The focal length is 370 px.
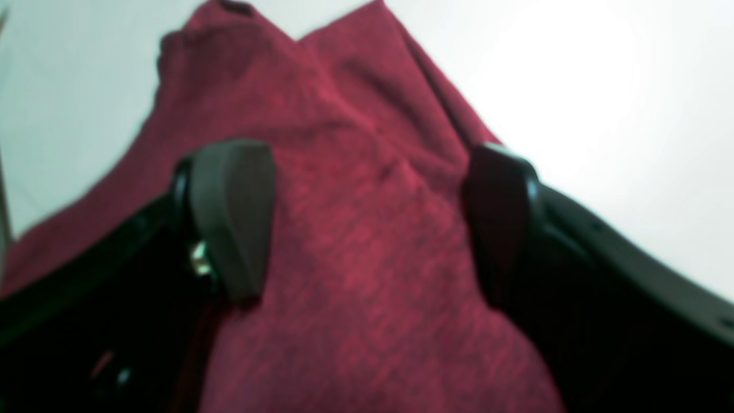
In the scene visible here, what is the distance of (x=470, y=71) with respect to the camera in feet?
0.414

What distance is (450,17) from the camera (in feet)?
0.420

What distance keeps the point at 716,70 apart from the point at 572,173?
0.171ft

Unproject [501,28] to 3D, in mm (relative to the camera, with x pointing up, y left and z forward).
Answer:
(61, -46, 124)

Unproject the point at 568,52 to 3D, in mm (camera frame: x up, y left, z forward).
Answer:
(51, -66, 119)

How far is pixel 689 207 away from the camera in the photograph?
11.0 cm

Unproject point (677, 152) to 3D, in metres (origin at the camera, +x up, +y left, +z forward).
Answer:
(0.017, -0.096, 0.111)

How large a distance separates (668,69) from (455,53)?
6.6 cm

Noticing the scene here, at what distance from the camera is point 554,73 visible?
0.120m

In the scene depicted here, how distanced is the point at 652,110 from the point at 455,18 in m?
0.070

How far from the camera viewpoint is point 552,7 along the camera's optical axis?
0.395ft

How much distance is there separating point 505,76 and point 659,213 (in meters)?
0.064

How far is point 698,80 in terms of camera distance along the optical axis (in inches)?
4.36

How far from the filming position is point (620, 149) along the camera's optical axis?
0.115 m

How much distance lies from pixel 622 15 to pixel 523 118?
45 millimetres

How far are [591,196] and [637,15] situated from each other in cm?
6.0

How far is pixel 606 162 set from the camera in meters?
0.116

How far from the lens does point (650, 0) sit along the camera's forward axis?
0.114 meters
